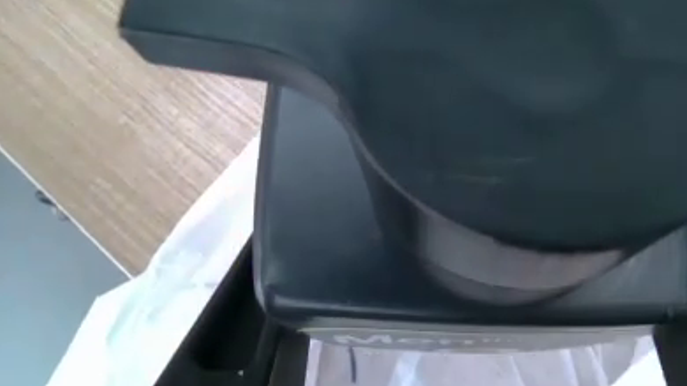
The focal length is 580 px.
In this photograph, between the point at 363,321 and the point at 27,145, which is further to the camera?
the point at 27,145

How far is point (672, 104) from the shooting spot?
4.6 centimetres

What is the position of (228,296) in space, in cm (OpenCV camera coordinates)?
(-1.8, 1.7, 9.7)

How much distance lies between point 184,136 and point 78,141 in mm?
69

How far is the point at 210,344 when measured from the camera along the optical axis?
9.0 cm

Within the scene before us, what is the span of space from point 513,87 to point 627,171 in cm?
1.2

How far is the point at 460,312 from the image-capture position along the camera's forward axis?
0.238ft

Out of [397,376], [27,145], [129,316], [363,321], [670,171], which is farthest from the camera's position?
[27,145]

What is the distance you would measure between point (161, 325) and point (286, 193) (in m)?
0.175

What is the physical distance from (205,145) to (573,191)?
331 mm

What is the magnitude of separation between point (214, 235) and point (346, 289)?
181mm

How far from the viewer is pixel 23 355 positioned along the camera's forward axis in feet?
3.659

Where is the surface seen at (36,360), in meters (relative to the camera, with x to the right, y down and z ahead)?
(-0.548, 0.303, 1.105)

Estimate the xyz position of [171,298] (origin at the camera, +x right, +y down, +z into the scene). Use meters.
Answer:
(-0.066, 0.042, 0.236)

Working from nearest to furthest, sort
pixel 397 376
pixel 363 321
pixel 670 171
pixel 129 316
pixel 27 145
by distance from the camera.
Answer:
1. pixel 670 171
2. pixel 363 321
3. pixel 129 316
4. pixel 397 376
5. pixel 27 145

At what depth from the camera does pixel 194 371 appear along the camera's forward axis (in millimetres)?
84

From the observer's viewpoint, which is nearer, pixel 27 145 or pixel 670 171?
pixel 670 171

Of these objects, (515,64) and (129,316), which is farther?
(129,316)

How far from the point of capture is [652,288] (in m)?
0.073

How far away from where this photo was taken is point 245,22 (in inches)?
2.03

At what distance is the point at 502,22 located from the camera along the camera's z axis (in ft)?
0.162

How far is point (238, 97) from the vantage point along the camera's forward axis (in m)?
0.369
